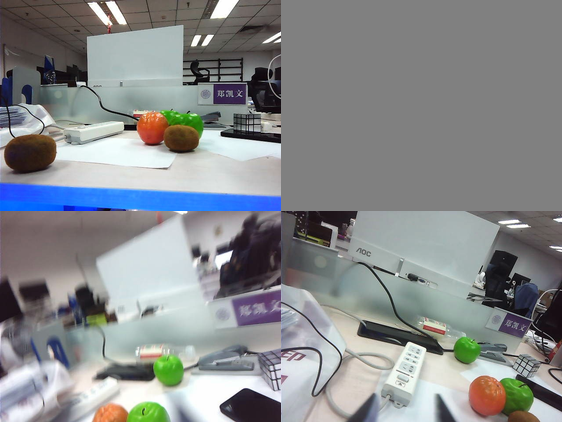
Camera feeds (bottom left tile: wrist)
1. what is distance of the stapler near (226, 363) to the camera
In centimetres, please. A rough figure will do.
around 52 cm
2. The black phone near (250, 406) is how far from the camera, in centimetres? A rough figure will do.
around 37 cm
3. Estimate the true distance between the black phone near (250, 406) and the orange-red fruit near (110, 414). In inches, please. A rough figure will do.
around 10 in
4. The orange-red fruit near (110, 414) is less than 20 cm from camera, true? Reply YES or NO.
NO
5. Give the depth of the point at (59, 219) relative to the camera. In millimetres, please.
around 4764 mm
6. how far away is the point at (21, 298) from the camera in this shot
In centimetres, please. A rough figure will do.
around 387 cm
